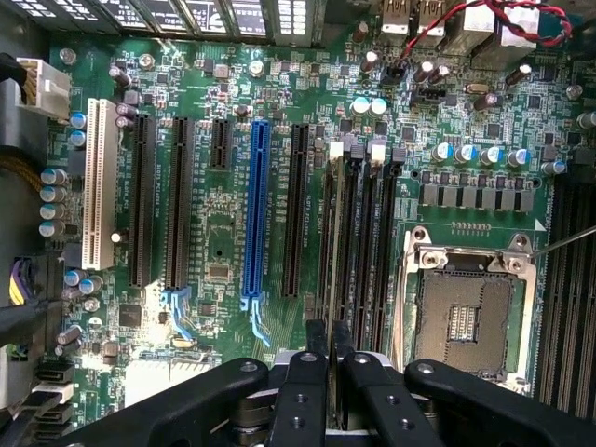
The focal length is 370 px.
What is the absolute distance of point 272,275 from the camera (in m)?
0.199

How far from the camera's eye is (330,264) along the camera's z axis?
0.197 meters

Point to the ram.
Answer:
[332, 306]

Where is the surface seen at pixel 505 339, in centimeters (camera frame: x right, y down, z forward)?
(11.4, 6.1, 20.0)

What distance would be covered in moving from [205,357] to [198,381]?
0.374 feet

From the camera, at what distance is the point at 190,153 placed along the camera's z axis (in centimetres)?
19.0

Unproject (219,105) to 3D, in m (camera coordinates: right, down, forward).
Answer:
(-0.041, -0.065, 0.194)

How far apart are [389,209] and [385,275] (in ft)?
0.116

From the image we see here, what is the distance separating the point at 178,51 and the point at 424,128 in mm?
137

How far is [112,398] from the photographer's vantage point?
0.201 m

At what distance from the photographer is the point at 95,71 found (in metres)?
0.192

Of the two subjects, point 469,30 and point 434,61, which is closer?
point 469,30

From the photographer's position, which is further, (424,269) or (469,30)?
(424,269)

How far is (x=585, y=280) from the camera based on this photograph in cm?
19.9

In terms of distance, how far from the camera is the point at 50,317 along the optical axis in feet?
0.614

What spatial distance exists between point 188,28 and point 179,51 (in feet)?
0.045

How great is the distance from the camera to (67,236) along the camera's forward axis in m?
0.196
